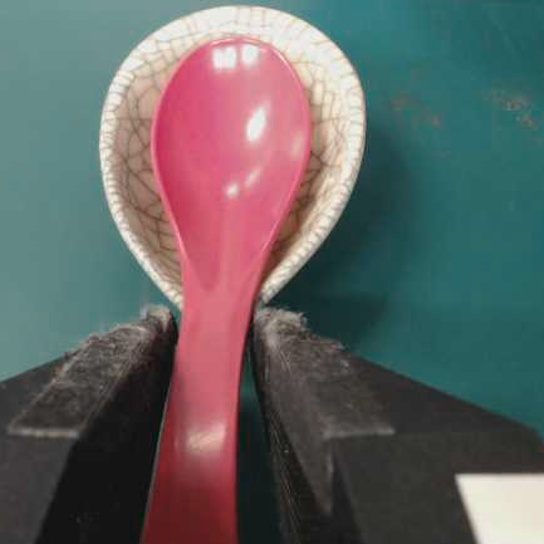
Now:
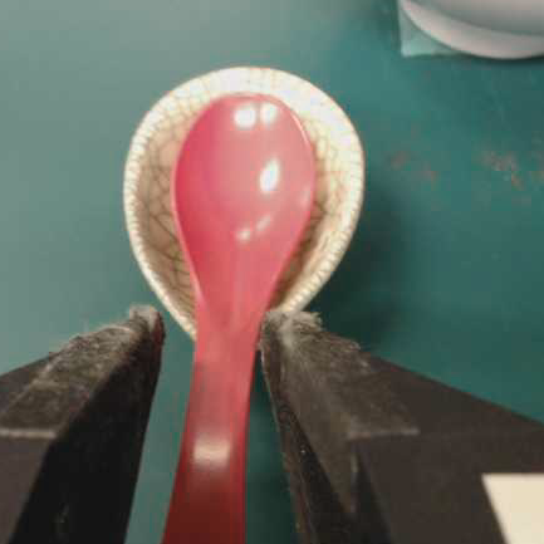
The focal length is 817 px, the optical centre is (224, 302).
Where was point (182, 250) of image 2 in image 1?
[166, 210]
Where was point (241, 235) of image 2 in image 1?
[229, 191]
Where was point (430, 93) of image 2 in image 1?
[432, 29]
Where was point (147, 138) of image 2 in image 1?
[125, 87]
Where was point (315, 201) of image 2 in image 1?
[312, 152]
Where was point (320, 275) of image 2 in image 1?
[318, 233]
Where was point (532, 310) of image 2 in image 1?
out of view
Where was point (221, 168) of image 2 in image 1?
[207, 118]
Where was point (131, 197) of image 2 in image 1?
[107, 152]
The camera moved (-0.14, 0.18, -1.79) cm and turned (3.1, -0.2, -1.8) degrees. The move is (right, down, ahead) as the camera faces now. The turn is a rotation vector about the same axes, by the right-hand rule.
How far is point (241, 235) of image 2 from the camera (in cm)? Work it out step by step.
Same point in image 1: (229, 191)
Lens distortion: small
Corrected for the turn = (229, 191) rotated by (-3.1, 0.2, 1.8) degrees = (235, 236)
Disparity in x = 235 - 241 = -6 px, too small to triangulate
Estimated depth ≈ 21.1 cm
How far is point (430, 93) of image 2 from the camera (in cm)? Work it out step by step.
Same point in image 1: (432, 29)
Lens distortion: small
Corrected for the turn = (432, 29) rotated by (-3.1, 0.2, 1.8) degrees = (439, 84)
Disparity in x = 439 - 430 = 9 px, too small to triangulate
Estimated depth ≈ 26.9 cm
